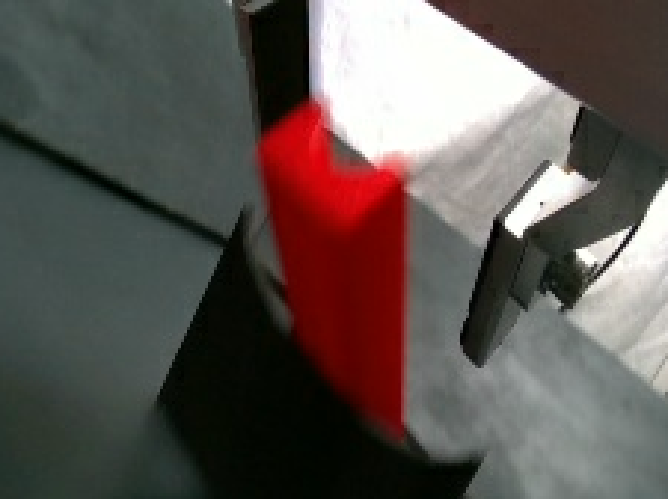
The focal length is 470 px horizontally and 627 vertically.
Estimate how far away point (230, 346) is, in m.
0.186
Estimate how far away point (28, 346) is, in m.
0.171
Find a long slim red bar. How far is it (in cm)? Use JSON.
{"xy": [339, 233], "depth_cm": 11.3}
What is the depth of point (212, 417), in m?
0.186
